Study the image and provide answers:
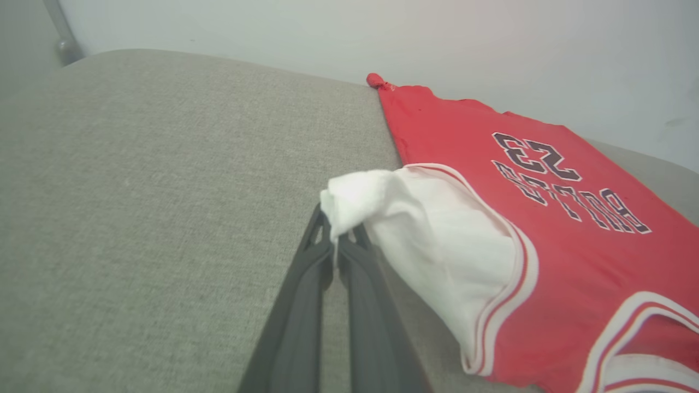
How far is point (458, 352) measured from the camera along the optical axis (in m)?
0.155

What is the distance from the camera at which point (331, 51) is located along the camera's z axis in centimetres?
55.0

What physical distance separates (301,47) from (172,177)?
451 millimetres

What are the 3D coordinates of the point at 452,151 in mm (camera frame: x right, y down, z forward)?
(114, -39, 287)

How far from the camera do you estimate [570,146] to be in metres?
0.360

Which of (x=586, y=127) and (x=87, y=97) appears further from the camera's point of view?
(x=586, y=127)

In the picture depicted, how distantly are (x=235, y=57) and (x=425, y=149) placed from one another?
0.499 m

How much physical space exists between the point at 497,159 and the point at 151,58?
451 mm

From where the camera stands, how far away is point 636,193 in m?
0.305

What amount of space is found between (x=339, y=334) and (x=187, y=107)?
0.254 meters

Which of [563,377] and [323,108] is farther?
[323,108]

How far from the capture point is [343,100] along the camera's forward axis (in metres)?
0.337

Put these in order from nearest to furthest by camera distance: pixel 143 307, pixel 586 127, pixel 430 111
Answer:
pixel 143 307 < pixel 430 111 < pixel 586 127

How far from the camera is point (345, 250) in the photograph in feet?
0.253

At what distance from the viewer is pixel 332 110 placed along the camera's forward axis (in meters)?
0.310

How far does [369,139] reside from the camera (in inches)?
10.98

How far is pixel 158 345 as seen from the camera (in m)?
0.132

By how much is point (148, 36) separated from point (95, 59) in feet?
0.998

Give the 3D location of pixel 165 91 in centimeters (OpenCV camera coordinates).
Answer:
(-19.6, -10.3, 28.0)

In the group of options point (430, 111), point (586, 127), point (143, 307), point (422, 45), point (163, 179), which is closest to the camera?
point (143, 307)

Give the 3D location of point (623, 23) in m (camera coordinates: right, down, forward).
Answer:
(0.525, -0.312, 0.466)

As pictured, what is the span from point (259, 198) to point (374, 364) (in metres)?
0.165

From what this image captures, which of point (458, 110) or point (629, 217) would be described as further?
point (458, 110)
